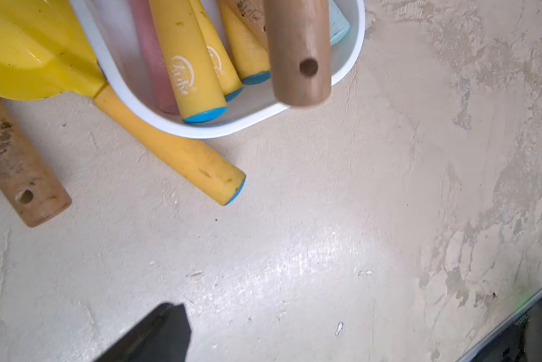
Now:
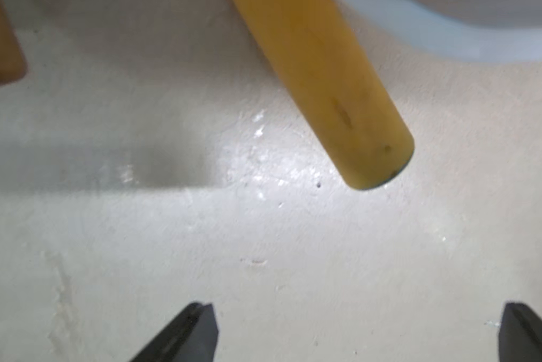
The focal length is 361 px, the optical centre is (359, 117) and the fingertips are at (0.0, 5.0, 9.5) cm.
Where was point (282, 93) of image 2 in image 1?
[181, 179]
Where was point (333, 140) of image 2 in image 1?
[205, 187]
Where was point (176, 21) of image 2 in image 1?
[123, 165]
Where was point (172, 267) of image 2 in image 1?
[149, 290]
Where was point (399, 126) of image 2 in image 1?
[233, 168]
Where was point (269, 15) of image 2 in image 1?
[162, 147]
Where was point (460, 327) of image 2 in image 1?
[343, 281]
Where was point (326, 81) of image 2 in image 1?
[192, 162]
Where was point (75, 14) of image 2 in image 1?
[79, 177]
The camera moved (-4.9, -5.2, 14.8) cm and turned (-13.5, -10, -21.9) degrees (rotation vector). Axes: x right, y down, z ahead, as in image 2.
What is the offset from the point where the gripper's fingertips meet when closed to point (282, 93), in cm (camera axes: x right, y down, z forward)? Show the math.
Match in image 1: (181, 179)
Lens distortion: small, but non-square pixels can throw off triangulation
Depth ≈ 11.7 cm
Right of the camera = (x - centre x) × depth / focal length = (282 - 359) × 11.7 / 361 = -2.5 cm
Down from the camera = (y - centre y) × depth / focal length = (93 - 117) × 11.7 / 361 = -0.8 cm
From the fingertips = (right, down, depth) - fingertips = (-2.5, -0.8, 11.7) - (0.0, 5.0, 9.5) = (-2.5, -5.8, 2.2) cm
Between the fingers? no
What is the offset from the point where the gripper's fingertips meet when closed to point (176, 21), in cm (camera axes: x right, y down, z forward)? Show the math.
Match in image 1: (123, 165)
Lens distortion: small
Corrected for the turn = (123, 165) rotated by (13.5, 10, 21.9) degrees = (214, 7)
Disparity in x = 214 - 176 = 38 px
Pixels from centre = 214 - 359 = -145 px
Depth = (focal length × move right - pixels from centre × move ahead) / disparity = (361 × (-4.9) - (-145) × 14.8) / 38 = (-1768.9 - (-2146)) / 38 = 377.1 / 38 = 9.9 cm
Right of the camera ≈ -5.0 cm
Down from the camera ≈ -2.5 cm
From the fingertips = (right, down, depth) - fingertips = (-5.0, -2.5, 9.9) - (0.0, 5.0, 9.5) = (-5.0, -7.5, 0.4) cm
Between the fingers? no
